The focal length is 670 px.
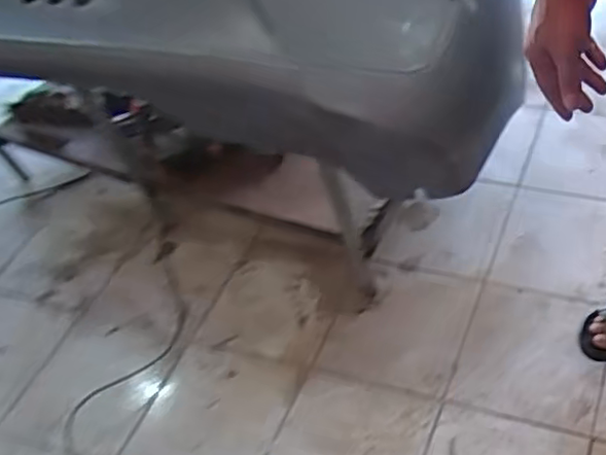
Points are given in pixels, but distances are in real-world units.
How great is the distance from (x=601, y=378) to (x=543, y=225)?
1.381 feet

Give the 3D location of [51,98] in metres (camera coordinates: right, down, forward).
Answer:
(-0.637, -0.340, 2.009)

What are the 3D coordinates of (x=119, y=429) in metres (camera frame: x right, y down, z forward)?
(-0.352, 0.407, 1.464)

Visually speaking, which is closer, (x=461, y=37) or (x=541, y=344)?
(x=461, y=37)

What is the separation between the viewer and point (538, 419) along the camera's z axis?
1.206 metres

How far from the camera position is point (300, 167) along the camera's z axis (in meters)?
1.582

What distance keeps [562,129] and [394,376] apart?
778 millimetres

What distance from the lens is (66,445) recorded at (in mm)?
1471

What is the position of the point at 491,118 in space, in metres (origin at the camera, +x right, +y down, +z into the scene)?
(0.331, -0.194, 1.156)

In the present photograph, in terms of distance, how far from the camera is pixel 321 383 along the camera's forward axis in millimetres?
1419

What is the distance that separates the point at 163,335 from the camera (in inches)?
63.56

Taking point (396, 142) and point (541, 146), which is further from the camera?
point (541, 146)

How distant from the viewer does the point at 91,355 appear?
1614 millimetres

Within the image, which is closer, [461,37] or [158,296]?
[461,37]

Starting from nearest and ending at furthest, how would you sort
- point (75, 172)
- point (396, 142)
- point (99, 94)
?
point (396, 142) < point (99, 94) < point (75, 172)

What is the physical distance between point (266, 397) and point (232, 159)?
571mm

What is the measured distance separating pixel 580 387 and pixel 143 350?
0.947 m

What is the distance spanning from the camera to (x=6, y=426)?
1.548 metres

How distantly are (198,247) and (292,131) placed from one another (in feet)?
2.049

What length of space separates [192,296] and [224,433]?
380mm

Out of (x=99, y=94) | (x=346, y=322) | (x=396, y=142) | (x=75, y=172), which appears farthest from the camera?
(x=75, y=172)

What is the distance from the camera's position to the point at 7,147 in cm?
216.9

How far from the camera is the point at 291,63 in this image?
1199 mm
